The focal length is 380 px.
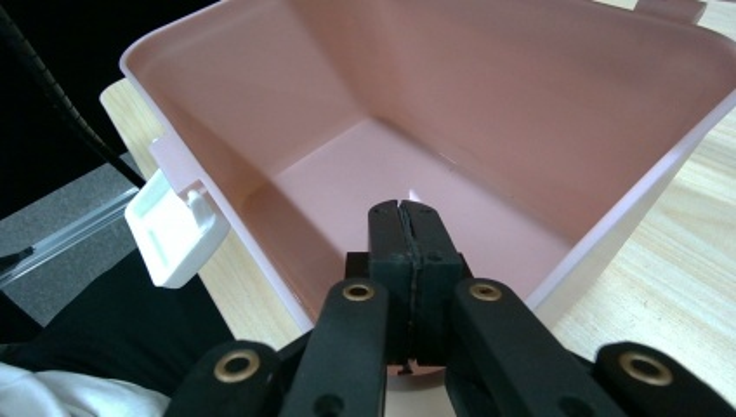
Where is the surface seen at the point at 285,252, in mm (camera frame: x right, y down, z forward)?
(-53, 29, 249)

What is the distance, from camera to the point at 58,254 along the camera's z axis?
1.133 meters

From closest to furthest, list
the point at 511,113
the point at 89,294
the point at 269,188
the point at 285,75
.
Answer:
1. the point at 511,113
2. the point at 285,75
3. the point at 269,188
4. the point at 89,294

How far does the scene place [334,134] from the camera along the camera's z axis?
305 millimetres

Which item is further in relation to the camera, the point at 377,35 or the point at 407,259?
the point at 377,35

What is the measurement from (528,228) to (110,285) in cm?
36.1

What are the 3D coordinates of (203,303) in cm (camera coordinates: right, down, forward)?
(-14.3, 8.3, 33.1)

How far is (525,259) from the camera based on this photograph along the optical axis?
0.718ft

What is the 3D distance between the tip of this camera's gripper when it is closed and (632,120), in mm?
118

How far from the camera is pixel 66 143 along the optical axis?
3.085 feet

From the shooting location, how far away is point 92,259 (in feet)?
3.618

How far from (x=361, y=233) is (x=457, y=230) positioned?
0.203 feet

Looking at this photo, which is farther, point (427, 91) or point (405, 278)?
point (427, 91)

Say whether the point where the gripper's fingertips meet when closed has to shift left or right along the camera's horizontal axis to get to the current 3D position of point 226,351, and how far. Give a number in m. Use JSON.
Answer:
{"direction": "left", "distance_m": 0.031}

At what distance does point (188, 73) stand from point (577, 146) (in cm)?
21.0

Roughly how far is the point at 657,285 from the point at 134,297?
0.391 meters

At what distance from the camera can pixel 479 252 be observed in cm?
22.7

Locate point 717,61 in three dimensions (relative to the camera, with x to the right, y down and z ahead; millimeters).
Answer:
(97, -41, 103)

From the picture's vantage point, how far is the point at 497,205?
0.245m

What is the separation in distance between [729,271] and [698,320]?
3.7 centimetres

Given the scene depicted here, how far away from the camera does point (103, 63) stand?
0.854 meters

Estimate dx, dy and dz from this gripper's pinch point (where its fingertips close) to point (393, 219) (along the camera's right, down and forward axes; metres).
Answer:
(-0.002, -0.005, -0.014)

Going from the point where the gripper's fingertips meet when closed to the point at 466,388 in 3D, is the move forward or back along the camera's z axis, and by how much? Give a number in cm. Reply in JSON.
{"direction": "back", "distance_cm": 4.1}

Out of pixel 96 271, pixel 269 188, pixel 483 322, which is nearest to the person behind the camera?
pixel 483 322

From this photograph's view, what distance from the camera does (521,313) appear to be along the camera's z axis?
65 millimetres

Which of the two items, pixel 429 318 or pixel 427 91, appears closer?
pixel 429 318

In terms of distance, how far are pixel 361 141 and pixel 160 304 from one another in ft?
0.748
